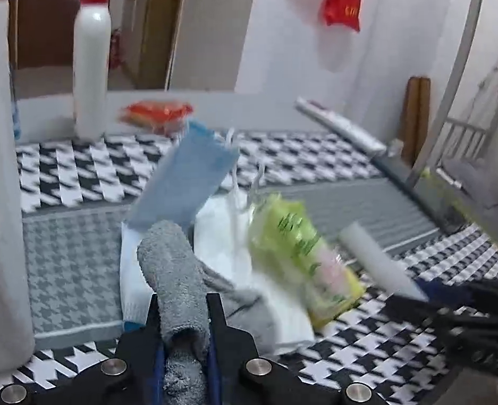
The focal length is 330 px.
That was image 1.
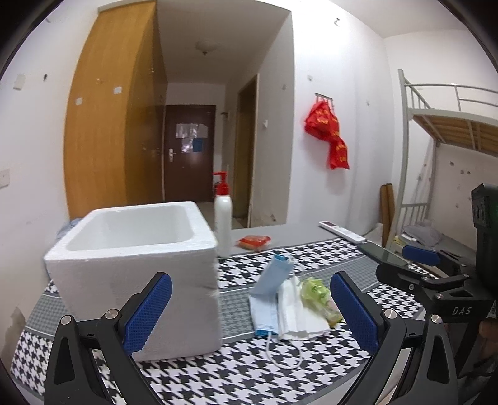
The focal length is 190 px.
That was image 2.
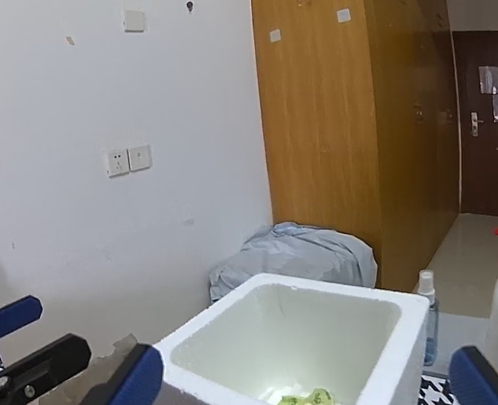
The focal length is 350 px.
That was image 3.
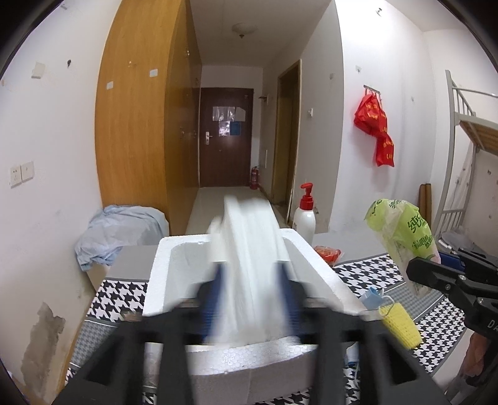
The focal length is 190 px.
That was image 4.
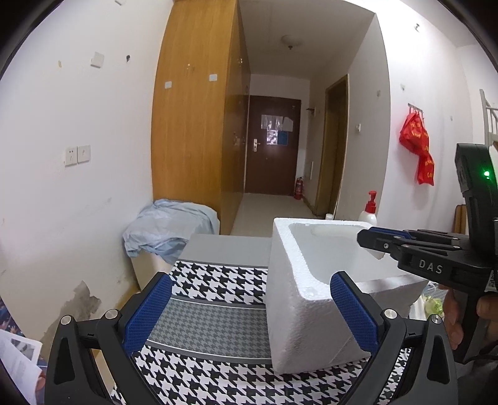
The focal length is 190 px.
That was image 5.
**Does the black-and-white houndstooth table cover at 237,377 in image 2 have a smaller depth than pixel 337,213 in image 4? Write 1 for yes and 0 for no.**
1

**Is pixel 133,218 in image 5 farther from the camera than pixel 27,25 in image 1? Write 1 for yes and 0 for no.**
0

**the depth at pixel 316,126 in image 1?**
Around 0.540 metres

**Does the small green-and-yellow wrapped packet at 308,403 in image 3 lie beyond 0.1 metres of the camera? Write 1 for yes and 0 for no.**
1

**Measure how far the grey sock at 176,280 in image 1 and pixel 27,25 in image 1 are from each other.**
Around 3.872 metres

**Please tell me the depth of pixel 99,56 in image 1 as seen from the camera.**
Around 0.273 metres

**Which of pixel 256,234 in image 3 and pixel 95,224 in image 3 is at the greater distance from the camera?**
Pixel 256,234 in image 3

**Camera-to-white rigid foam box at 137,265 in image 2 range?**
Around 0.134 metres

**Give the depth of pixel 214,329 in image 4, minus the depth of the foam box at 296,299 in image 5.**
-0.081 metres

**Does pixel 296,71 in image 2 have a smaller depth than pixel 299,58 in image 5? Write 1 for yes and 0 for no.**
1

